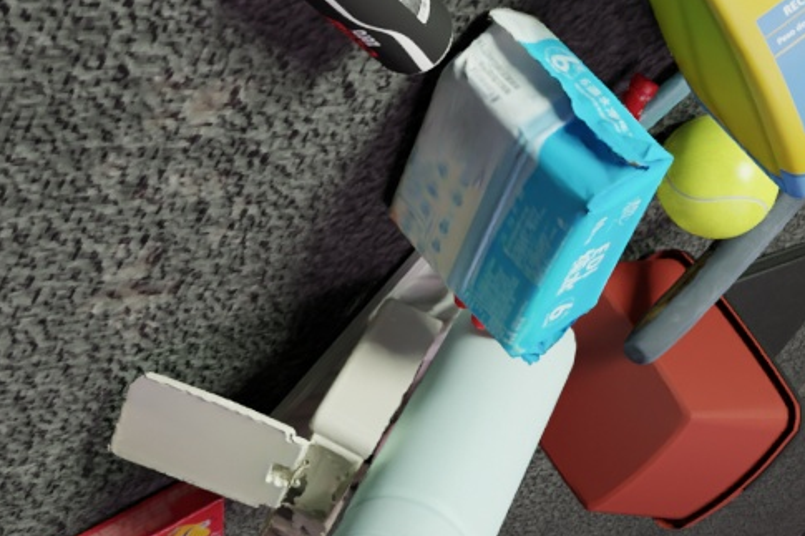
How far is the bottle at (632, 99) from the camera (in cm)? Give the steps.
Opposite edges: (651, 79), (472, 321)
Actual size ~ 14.3 cm
Apparent size = sqrt((651 - 472)**2 + (321 - 79)**2) = 301 px
Focal length ~ 1520 px
Distance = focal length * actual size / apparent size = 1520 * 14.3 / 301 = 72.2 cm
